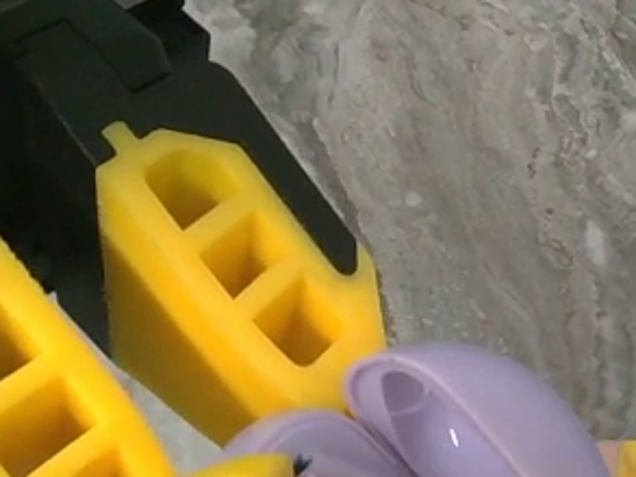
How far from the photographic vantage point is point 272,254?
0.127 metres

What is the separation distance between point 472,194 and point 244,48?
18.8 cm

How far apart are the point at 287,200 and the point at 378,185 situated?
1.306 feet

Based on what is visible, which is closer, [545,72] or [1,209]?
[1,209]

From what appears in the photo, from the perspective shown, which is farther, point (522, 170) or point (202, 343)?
point (522, 170)

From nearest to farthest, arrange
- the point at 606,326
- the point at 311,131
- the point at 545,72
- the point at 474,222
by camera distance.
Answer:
the point at 606,326 → the point at 474,222 → the point at 311,131 → the point at 545,72

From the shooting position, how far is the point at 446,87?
22.31 inches

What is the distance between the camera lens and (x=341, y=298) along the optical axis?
0.411 ft

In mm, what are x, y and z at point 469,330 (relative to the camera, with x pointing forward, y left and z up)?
(468, -84, -51)

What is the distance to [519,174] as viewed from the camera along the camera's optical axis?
0.528m

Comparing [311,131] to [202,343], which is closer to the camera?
[202,343]

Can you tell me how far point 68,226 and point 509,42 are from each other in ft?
1.671

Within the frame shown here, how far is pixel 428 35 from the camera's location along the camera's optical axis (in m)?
0.595

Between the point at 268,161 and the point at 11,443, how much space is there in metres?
0.049

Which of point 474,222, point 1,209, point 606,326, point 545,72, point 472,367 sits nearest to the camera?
point 472,367

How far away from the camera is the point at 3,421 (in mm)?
106

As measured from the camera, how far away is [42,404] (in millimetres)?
109

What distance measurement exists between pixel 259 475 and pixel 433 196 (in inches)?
17.29

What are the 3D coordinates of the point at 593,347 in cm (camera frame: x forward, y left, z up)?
(46.3, -15.4, -6.2)

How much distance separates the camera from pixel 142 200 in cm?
11.8

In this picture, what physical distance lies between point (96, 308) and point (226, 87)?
4.6cm

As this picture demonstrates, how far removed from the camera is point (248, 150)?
0.416 feet

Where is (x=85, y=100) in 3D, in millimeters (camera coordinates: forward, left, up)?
(120, 31, 19)
